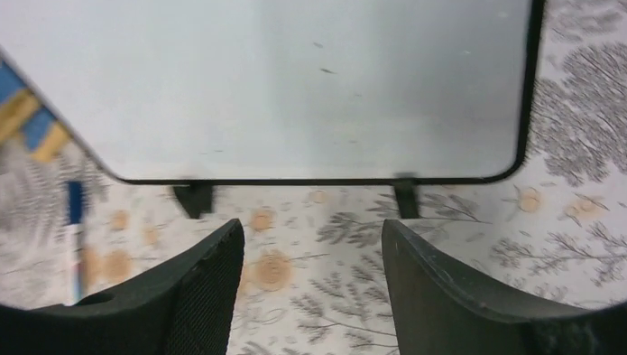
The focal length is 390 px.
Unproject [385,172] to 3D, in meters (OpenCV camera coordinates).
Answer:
(0.042, -0.003, 0.229)

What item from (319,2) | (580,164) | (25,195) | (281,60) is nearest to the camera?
(319,2)

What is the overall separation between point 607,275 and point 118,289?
0.24 metres

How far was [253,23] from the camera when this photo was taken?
180 millimetres

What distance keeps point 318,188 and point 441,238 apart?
90mm

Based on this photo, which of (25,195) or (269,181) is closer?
(269,181)

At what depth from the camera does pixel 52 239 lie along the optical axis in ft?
1.19

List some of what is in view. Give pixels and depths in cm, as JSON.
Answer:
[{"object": "blue-capped marker", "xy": [74, 220], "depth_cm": 34.8}, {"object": "whiteboard", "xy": [291, 68], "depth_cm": 19.3}]

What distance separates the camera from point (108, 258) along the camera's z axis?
0.34m

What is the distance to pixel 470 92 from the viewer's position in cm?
17.7

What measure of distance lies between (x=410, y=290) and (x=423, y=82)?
0.11 meters

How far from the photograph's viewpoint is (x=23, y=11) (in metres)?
0.21

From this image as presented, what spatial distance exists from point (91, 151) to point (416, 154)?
0.24 metres

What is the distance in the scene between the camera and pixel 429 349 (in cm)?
8.8

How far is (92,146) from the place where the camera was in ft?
0.96

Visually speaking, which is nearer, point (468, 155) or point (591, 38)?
point (468, 155)

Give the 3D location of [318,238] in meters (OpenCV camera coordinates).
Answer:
(0.003, 0.042, 0.274)

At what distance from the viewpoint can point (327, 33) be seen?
0.17 meters
